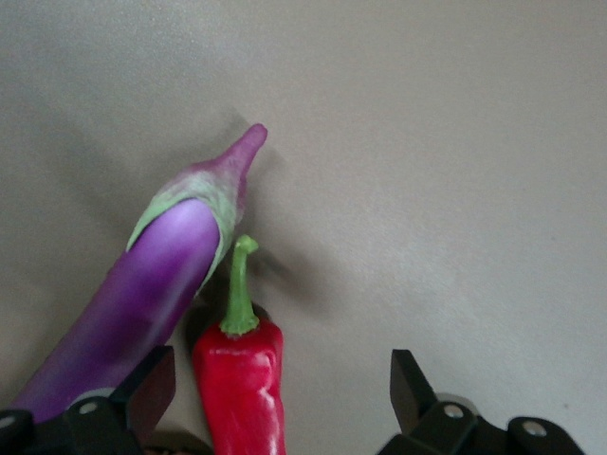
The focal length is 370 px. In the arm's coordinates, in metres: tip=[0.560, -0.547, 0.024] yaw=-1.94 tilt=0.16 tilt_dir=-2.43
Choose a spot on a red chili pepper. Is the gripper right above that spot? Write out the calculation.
Red chili pepper: pixel (242, 389)
Where the gripper would land: (282, 367)
Offset right in the image ~ -0.019 m
Offset up in the image ~ -0.007 m
Image right, in the arm's axes = (cos(yaw), sin(yaw)) = (cos(-1.94), sin(-1.94)) = (-0.361, -0.933)
Image up, in the arm's axes = (-sin(yaw), cos(yaw)) = (0.933, -0.361)
Move = offset right * image right + offset up * image up = -0.019 * (-0.361, -0.933) + (-0.007) * (0.933, -0.361) = (0.000, 0.020) m
Target = tip + move = (0.560, -0.547) + (0.000, 0.020) = (0.560, -0.527) m
Length of the move = sqrt(0.000**2 + 0.020**2) = 0.02000 m
Lined up (within 0.02 m)? 0.02000 >= 0.02, so no
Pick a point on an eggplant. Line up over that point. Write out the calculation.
Eggplant: pixel (143, 303)
Where the gripper would land: (282, 367)
Offset right in the image ~ -0.052 m
Offset up in the image ~ 0.040 m
Image right, in the arm's axes = (cos(yaw), sin(yaw)) = (cos(-1.94), sin(-1.94)) = (-0.361, -0.933)
Image up, in the arm's axes = (-sin(yaw), cos(yaw)) = (0.933, -0.361)
Move = offset right * image right + offset up * image up = -0.052 * (-0.361, -0.933) + 0.040 * (0.933, -0.361) = (0.056, 0.034) m
Target = tip + move = (0.560, -0.547) + (0.056, 0.034) = (0.616, -0.513) m
Length of the move = sqrt(0.056**2 + 0.034**2) = 0.066 m
Already lined up (within 0.02 m)? 0.066 >= 0.02, so no
